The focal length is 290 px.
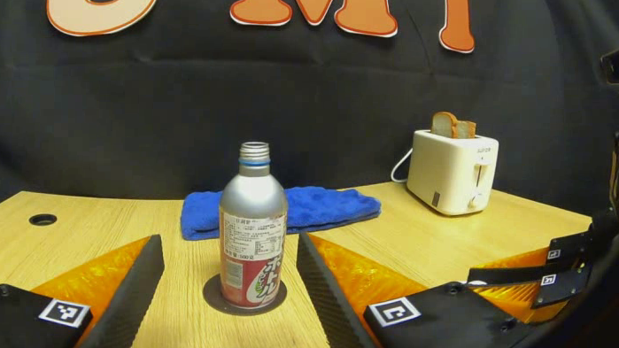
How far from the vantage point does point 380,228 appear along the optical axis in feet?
1.41

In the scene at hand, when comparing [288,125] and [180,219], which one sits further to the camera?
[288,125]

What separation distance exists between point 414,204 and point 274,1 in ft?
1.61

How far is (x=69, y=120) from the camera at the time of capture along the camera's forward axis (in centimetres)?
33.9

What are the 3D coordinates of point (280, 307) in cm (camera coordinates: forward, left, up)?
(25.1, 1.7, -15.0)

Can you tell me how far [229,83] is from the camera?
1.375 feet

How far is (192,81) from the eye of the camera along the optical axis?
39.4cm

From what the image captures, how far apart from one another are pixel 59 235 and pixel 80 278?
0.31 m

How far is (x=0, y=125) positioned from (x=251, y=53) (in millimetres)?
513

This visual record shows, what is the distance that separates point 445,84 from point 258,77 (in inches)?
18.80

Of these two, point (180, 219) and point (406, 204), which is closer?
point (180, 219)

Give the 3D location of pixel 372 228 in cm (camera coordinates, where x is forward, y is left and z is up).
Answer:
(42.6, -10.0, -9.7)

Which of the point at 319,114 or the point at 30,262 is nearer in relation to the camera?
the point at 30,262

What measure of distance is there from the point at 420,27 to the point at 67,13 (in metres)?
0.70

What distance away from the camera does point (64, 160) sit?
36.3cm

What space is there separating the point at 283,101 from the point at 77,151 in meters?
0.38

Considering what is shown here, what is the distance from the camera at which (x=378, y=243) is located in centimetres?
38.0

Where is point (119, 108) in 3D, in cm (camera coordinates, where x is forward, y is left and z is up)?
(36.7, 30.0, 11.2)

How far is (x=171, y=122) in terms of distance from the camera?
0.41m

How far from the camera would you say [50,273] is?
20.3cm

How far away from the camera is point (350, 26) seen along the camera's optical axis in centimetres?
45.4
